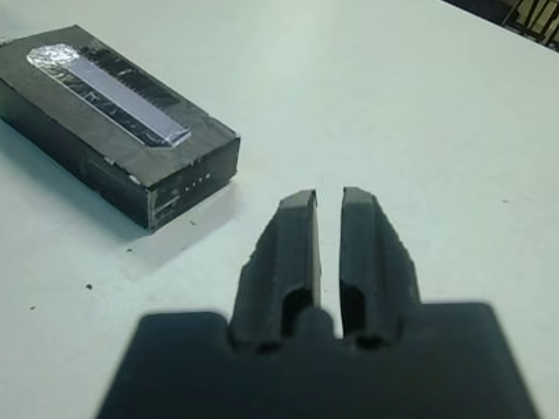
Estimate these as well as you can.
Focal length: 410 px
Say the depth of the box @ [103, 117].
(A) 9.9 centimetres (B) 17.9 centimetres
B

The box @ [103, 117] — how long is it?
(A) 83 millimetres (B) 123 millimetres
B

